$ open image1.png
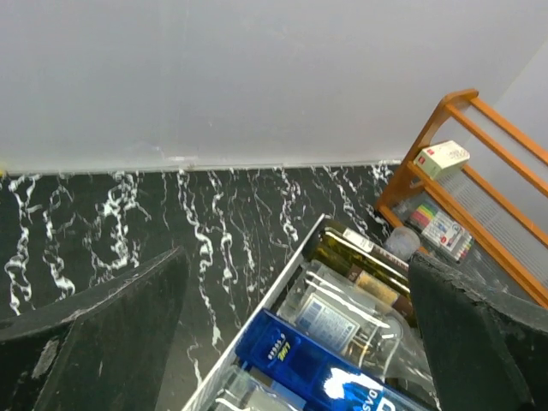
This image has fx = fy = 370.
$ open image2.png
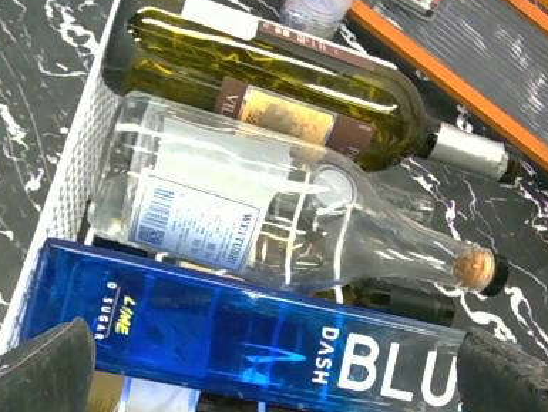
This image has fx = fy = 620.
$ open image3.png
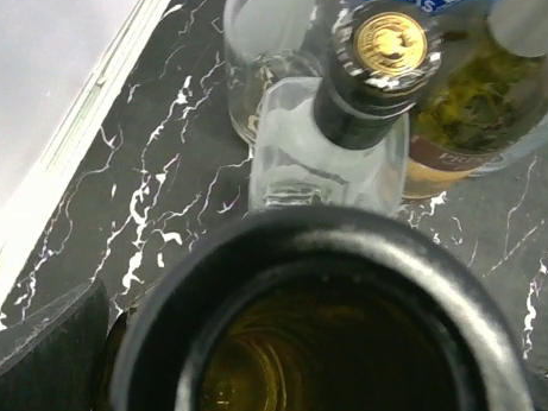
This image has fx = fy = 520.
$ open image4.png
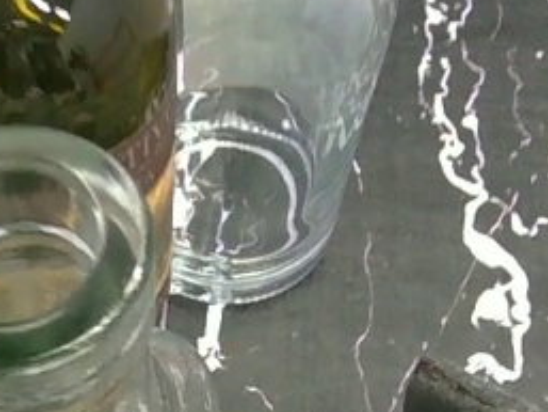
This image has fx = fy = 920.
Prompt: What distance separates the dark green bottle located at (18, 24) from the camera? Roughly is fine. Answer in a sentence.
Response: Looking through the camera, the dark green bottle located at (18, 24) is about 18 centimetres away.

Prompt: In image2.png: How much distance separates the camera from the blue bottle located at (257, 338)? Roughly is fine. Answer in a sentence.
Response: In camera coordinates, the blue bottle located at (257, 338) has a depth of 32 centimetres.

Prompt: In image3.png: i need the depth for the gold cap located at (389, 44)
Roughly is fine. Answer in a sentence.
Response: The gold cap located at (389, 44) is at a depth of 14 centimetres.

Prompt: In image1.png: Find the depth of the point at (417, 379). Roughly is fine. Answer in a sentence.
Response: Measured from the camera, the point at (417, 379) is 43 centimetres away.

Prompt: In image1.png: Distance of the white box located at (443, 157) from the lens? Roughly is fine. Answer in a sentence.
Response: The depth of the white box located at (443, 157) is 68 centimetres.

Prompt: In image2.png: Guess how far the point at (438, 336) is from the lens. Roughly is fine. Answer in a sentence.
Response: In camera coordinates, the point at (438, 336) has a depth of 34 centimetres.

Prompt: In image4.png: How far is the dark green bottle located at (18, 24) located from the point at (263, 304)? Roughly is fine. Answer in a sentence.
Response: The dark green bottle located at (18, 24) and the point at (263, 304) are 22 centimetres apart.

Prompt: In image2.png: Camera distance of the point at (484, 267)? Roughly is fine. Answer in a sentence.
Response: From the look of it, the point at (484, 267) is 38 centimetres from the camera.

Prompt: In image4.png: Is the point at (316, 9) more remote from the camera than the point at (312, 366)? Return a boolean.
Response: False

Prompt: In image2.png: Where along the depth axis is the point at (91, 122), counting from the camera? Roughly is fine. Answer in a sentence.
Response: The point at (91, 122) is at a depth of 39 centimetres.

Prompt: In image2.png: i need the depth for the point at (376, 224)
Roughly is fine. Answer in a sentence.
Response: From where the picture was taken, the point at (376, 224) is about 38 centimetres away.

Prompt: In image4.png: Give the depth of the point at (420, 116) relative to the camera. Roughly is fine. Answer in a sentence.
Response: Along the camera's viewing axis, the point at (420, 116) is 45 centimetres out.

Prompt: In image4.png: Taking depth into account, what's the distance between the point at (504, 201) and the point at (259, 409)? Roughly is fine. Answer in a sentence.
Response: As the crow flies, the point at (504, 201) to the point at (259, 409) is 15 centimetres.

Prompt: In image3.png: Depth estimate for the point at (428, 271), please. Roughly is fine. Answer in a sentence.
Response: The depth of the point at (428, 271) is 7 centimetres.

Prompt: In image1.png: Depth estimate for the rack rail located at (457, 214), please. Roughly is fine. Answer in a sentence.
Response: Seen from the camera, the rack rail located at (457, 214) lies at a depth of 65 centimetres.

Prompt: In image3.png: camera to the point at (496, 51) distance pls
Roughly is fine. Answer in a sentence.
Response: The estimated depth of the point at (496, 51) from the camera is 21 centimetres.

